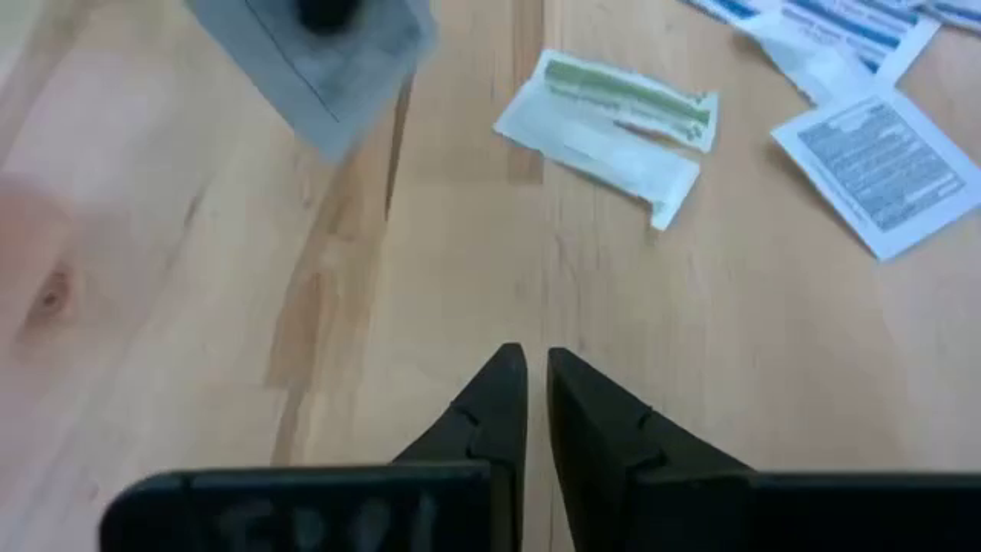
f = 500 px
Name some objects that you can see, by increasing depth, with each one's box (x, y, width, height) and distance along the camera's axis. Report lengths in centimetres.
white paper packet: [773, 89, 208, 172], 14.7 cm
white paper packet: [494, 80, 206, 150], 15.2 cm
white paper packet: [532, 49, 187, 103], 16.0 cm
white paper packet: [733, 11, 142, 95], 16.3 cm

